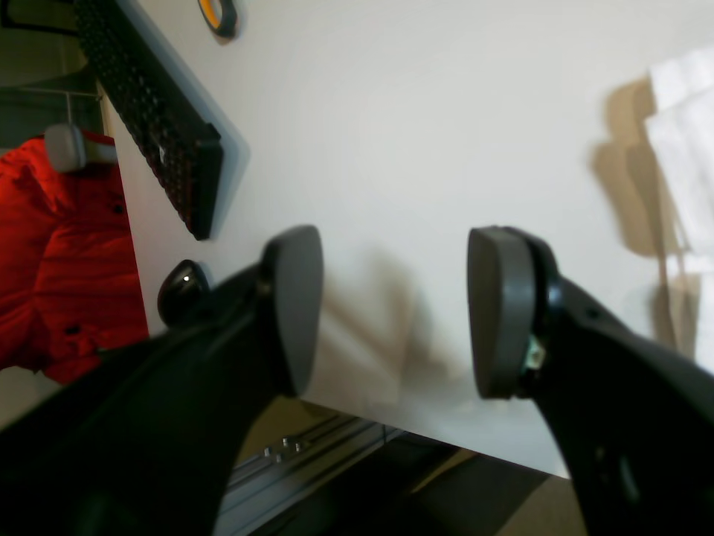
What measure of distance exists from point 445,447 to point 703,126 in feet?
0.913

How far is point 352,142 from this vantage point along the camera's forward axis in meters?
0.293

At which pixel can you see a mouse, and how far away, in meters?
[181,282], 0.502 meters

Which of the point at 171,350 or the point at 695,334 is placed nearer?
the point at 171,350

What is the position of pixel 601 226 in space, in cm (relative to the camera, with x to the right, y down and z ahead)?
(11.5, -2.0, 17.9)

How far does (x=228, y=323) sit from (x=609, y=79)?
187mm

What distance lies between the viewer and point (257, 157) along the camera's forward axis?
0.384 meters

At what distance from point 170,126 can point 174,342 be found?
1.353ft

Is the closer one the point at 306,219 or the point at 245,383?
the point at 245,383

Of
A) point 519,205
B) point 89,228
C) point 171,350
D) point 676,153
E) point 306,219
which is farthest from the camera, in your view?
point 89,228

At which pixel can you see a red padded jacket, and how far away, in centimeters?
(32, 253), 100.2 centimeters

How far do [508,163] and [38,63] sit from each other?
328.9 cm

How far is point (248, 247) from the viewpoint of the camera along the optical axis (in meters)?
0.417

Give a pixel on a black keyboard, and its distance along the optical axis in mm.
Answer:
(150, 112), 455 mm

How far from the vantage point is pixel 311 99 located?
0.317 meters

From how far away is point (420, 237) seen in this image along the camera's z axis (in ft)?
0.852

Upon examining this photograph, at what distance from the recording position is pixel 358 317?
0.314m

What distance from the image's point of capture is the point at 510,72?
20.1 cm

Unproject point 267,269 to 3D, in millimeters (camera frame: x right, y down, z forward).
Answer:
(-20, 0, 94)

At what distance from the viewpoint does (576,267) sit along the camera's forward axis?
19.0 cm
